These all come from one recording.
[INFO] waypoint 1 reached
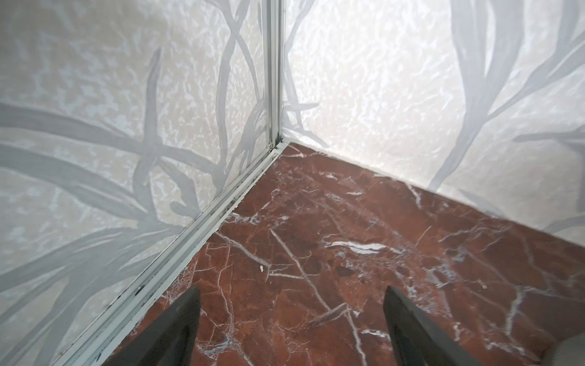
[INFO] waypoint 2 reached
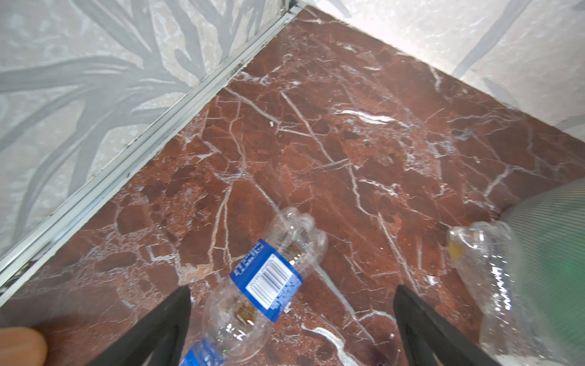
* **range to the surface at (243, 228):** 24 centimetres
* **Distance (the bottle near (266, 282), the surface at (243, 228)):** 9 centimetres
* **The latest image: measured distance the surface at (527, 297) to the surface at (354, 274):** 17 centimetres
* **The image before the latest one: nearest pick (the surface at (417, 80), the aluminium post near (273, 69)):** The surface at (417, 80)
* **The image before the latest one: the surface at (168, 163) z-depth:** 31 centimetres
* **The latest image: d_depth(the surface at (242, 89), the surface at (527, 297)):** 12 centimetres
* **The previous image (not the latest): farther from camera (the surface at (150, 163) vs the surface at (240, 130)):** The surface at (240, 130)
